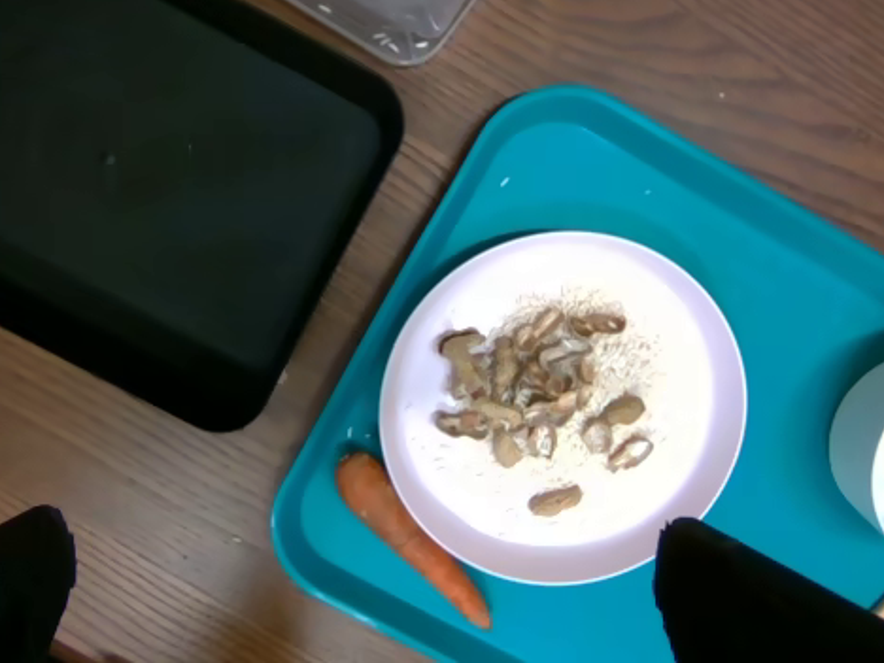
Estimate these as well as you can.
> Would you mind estimating how wide the white plate at (550, 263) is?
7.3 inches
> Can you tell how far the carrot at (367, 490) is from the camera?
12.3 inches
